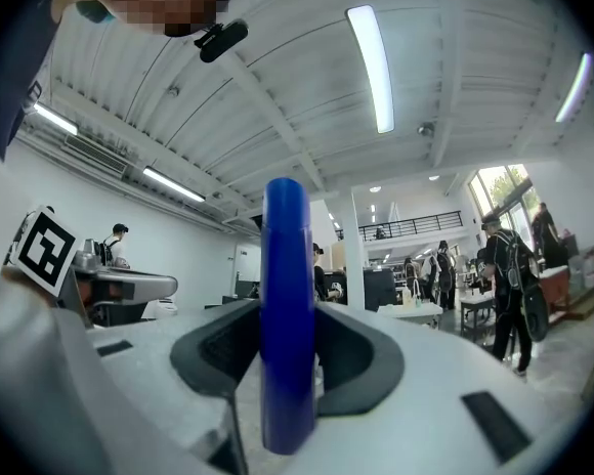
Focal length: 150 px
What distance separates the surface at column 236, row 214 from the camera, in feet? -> ~12.0 feet
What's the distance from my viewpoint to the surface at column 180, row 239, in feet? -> ~10.4 feet
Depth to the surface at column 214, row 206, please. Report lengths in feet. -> ~10.3 feet
